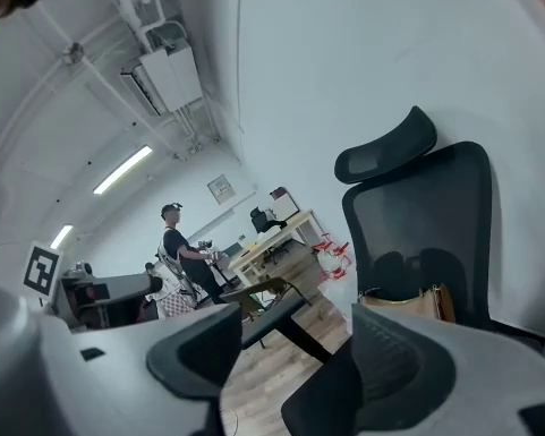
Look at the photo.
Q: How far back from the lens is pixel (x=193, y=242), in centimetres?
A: approx. 367.9 cm
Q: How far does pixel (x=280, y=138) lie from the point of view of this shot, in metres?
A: approx. 1.319 m
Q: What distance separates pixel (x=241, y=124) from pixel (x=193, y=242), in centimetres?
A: approx. 277.4 cm
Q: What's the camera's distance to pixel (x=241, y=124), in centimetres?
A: approx. 199.3 cm
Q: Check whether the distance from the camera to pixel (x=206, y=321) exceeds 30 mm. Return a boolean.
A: true
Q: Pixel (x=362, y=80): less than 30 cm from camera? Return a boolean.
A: false
